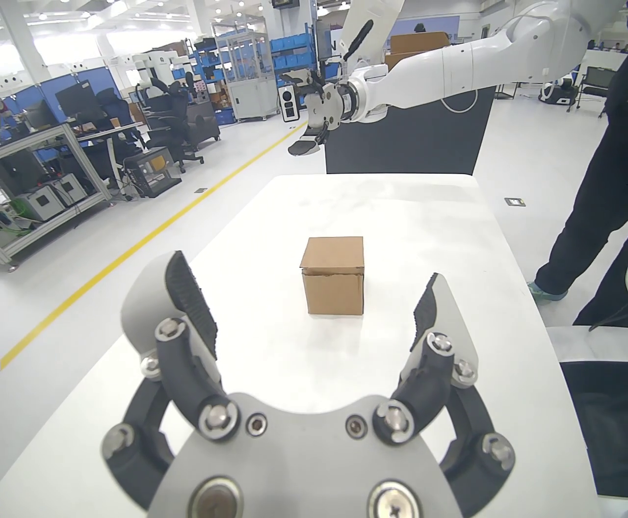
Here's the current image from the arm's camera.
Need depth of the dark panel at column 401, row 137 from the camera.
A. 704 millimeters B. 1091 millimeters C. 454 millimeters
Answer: B
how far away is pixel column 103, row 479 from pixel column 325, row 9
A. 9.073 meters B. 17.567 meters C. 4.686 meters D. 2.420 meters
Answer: A
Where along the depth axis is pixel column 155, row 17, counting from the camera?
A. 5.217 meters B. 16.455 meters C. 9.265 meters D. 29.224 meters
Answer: A
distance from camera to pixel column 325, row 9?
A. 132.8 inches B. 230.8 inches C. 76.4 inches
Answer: B
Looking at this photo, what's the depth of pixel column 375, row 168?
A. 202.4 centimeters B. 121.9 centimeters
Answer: B
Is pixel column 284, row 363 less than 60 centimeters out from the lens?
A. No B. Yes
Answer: B
